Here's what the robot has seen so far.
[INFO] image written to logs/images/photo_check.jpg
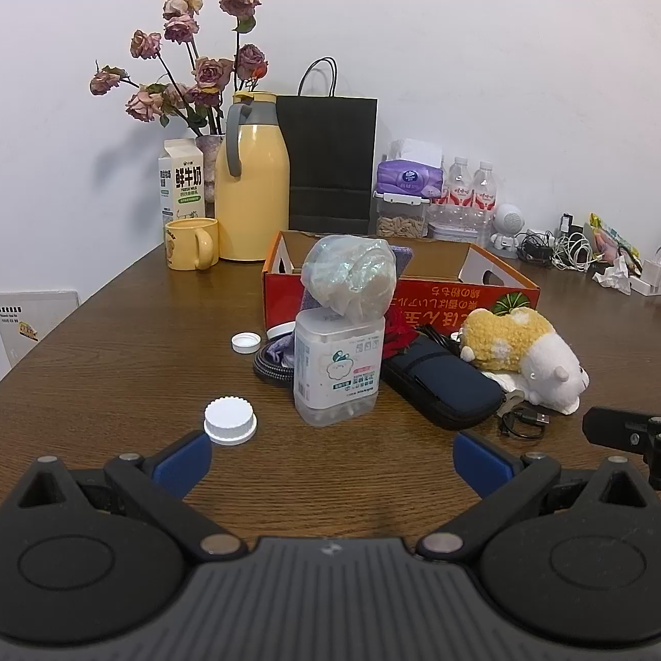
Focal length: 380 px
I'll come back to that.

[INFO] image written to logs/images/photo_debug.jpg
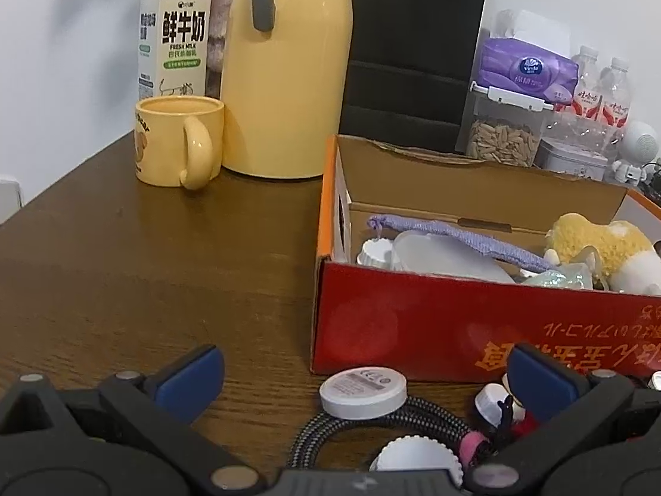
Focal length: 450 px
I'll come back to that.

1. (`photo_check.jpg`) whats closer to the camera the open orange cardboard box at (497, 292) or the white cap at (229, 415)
Pretty sure it's the white cap.
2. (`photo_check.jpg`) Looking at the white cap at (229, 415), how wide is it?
1.6 inches wide.
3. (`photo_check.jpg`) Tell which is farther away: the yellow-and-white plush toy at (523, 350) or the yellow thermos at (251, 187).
The yellow thermos is deeper.
